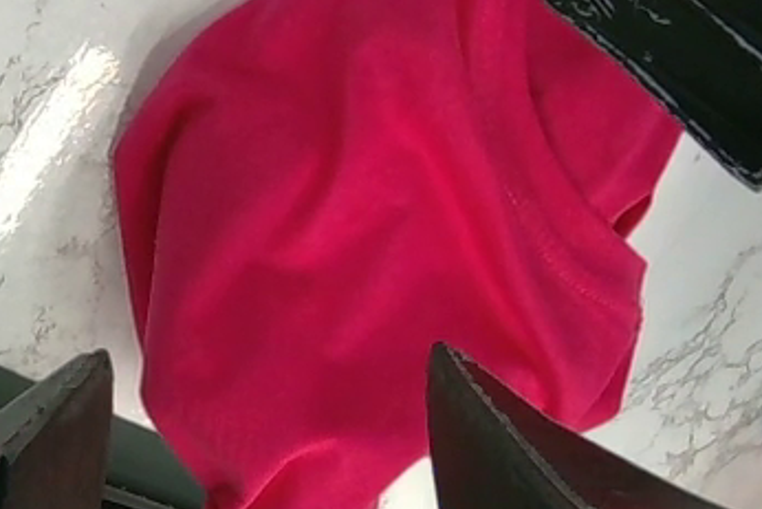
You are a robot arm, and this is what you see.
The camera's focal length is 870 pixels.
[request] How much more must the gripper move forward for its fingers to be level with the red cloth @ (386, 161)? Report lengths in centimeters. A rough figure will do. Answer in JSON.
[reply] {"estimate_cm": 12}
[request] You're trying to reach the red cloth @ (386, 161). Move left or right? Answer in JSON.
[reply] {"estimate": "right"}
